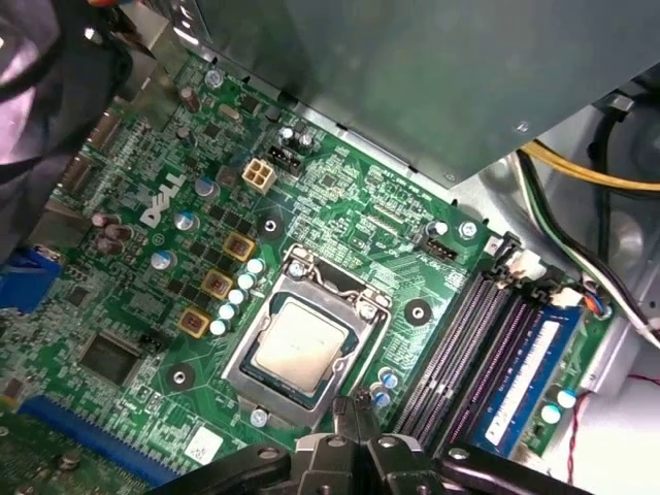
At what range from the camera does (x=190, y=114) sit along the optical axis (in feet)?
0.596

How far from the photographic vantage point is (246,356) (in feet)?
0.560

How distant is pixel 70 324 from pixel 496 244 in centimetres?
18.9

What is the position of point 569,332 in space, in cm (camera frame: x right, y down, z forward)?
(9.1, 3.0, 15.3)

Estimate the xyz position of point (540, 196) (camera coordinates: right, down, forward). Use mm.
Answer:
(92, -24, 177)

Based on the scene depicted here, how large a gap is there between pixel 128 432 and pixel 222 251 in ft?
0.282

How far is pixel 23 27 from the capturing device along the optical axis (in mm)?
109

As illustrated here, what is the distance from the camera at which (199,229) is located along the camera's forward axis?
178 mm

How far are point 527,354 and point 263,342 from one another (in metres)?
0.109

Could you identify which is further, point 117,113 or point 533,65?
point 117,113

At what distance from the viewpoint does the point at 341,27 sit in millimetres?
123

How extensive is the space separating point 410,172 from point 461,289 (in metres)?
0.059

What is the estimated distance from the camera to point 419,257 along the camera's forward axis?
18.3 cm

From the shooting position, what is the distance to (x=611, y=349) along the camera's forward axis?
0.192m

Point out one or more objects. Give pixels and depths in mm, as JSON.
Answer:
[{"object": "cpu", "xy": [299, 343], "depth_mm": 172}]

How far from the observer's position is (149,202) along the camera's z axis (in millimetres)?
178

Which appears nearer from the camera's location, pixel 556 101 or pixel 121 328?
pixel 556 101

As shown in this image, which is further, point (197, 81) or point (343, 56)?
point (197, 81)
